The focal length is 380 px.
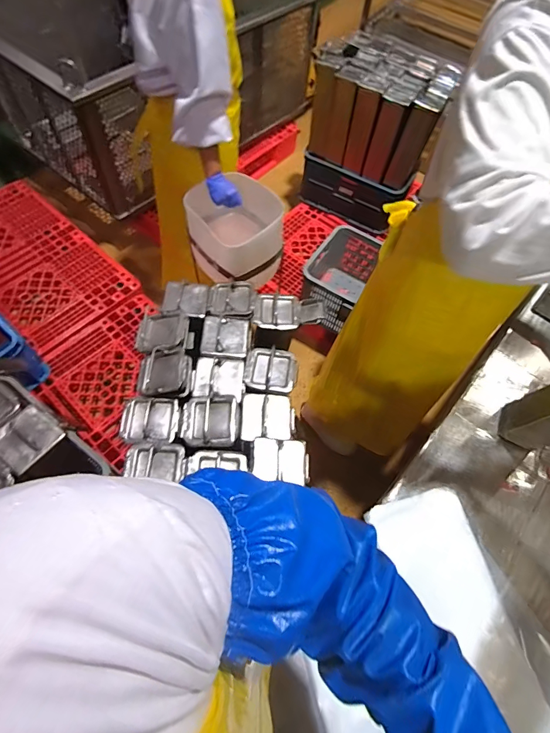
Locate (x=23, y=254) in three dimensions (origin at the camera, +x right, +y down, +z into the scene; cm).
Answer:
(-112.1, -49.7, 170.1)

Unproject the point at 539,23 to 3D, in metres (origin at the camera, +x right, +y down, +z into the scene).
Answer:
(0.295, -0.382, 0.425)

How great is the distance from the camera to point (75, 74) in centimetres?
181.5

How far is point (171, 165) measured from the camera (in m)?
1.39

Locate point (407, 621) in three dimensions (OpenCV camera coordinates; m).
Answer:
(0.105, 0.203, 0.304)

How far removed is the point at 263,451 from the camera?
78.2 cm

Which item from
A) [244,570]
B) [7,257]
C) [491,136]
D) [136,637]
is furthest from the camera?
[7,257]

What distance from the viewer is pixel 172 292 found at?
97.2 centimetres

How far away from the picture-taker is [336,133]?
5.453 ft

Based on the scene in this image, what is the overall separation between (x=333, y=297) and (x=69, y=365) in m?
1.08

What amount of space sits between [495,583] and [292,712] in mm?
454

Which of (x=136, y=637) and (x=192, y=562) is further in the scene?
(x=192, y=562)

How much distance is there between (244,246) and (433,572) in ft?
3.16

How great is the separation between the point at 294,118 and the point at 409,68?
969 millimetres

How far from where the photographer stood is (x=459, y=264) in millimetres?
488

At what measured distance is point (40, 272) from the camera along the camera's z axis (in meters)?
1.67

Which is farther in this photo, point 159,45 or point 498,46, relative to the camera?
point 159,45

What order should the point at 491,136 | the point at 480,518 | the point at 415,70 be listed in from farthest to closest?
the point at 415,70 > the point at 480,518 > the point at 491,136

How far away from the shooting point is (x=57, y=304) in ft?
5.28

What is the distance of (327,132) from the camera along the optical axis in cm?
167.5

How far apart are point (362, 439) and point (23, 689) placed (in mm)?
1321

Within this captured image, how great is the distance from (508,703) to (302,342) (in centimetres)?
134.4

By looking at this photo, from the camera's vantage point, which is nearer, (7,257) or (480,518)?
(480,518)
